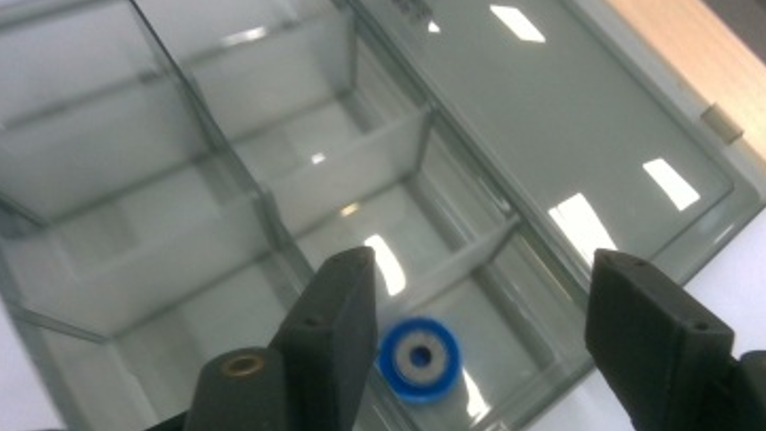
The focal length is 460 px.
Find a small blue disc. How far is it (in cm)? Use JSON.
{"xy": [421, 361], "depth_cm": 15.8}
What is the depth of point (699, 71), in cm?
27.8
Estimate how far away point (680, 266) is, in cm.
19.3
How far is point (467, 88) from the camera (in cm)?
21.2
